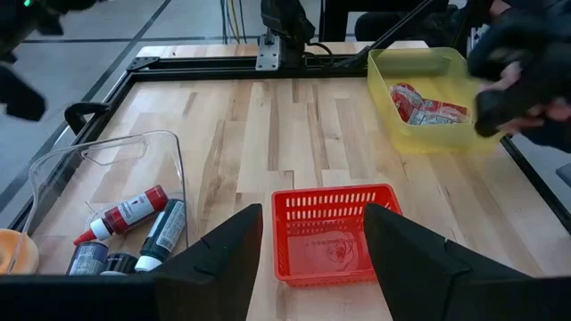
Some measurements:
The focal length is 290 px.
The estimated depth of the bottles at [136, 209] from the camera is 14.8 inches.
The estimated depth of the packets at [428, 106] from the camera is 21.0 inches.
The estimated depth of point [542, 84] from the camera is 8.8 inches.
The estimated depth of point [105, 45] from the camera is 111.0 inches.
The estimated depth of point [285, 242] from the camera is 14.3 inches.
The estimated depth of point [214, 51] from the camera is 29.1 inches.
